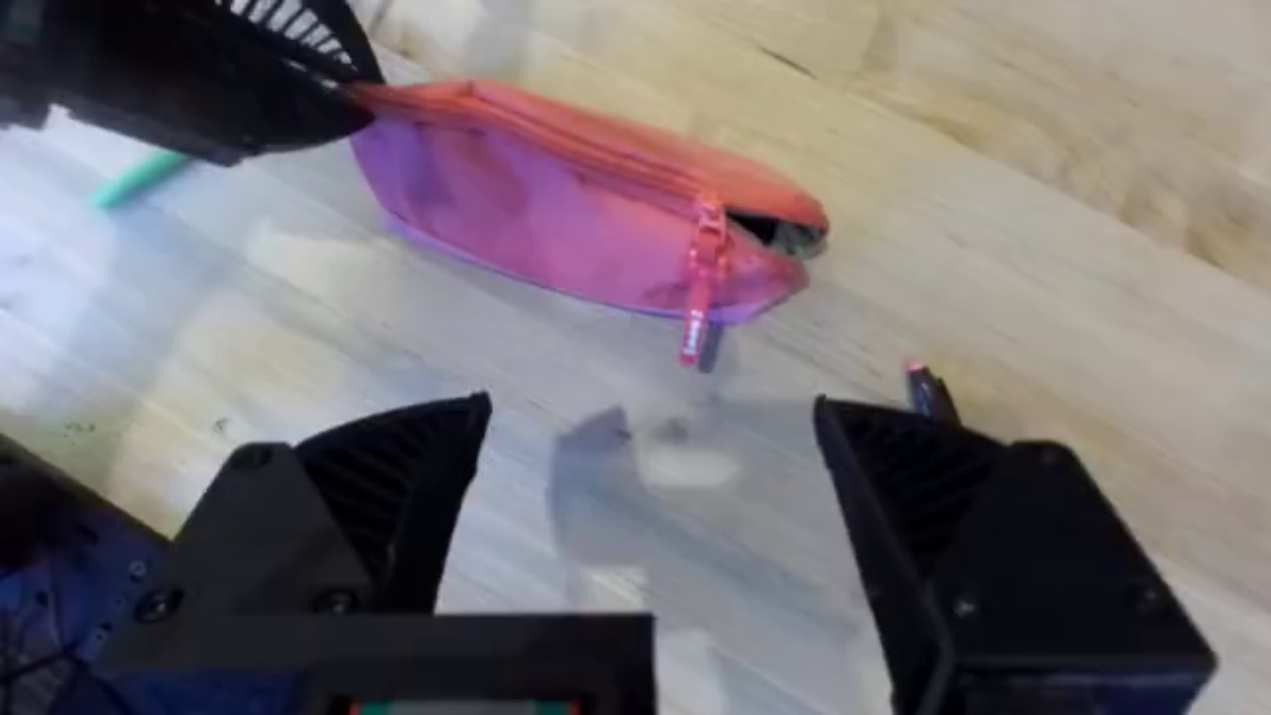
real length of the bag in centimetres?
around 19.8 cm
